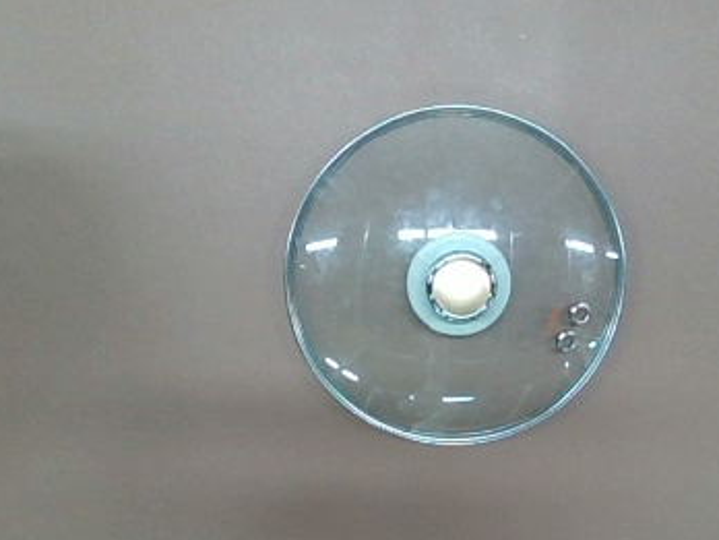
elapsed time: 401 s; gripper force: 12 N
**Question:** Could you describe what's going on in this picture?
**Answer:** A round, clear glass lid with a slight blue-green tint lies on a plain grey-brown surface. It has a pale round knob in the middle, and bright reflections of light show on the glass. Nothing else is on the surface around it.

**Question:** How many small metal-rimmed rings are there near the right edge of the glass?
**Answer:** Two

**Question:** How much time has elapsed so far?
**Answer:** The elapsed time is 401 s.

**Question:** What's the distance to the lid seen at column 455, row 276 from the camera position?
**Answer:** 515 mm

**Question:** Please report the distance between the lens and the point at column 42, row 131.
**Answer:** 578 mm

